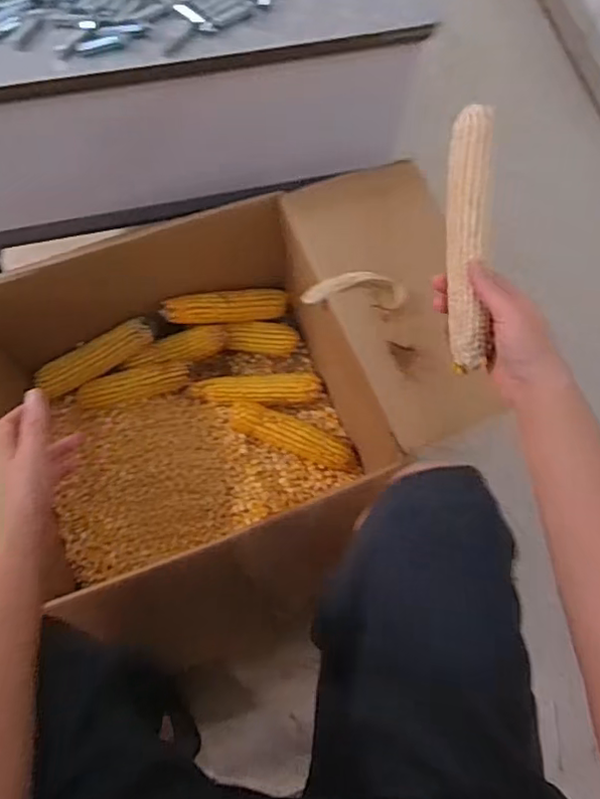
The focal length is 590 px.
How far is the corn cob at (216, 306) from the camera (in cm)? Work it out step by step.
Edge pixels: (159, 312), (288, 303)
Physical span ≈ 21.0 cm
Span in pixels = √((288 - 159)² + (312 - 303)²) = 129 px
Distance = focal length × physical span / span in pixels = 590 × 21.0 / 129 = 96.0 cm
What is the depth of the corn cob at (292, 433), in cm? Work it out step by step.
Edge pixels: (229, 409), (357, 463)
Physical span ≈ 22.2 cm
Span in pixels = √((357 - 229)² + (463 - 409)²) = 139 px
Distance = focal length × physical span / span in pixels = 590 × 22.2 / 139 = 94.2 cm
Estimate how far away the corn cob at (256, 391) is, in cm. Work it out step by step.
Edge pixels: (190, 393), (322, 384)
Physical span ≈ 21.6 cm
Span in pixels = √((322 - 190)² + (393 - 384)²) = 132 px
Distance = focal length × physical span / span in pixels = 590 × 21.6 / 132 = 96.5 cm
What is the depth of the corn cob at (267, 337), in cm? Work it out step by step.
Edge pixels: (226, 339), (301, 339)
Physical span ≈ 12.5 cm
Span in pixels = 301 - 226 = 75 px
Distance = focal length × physical span / span in pixels = 590 × 12.5 / 75 = 98.3 cm
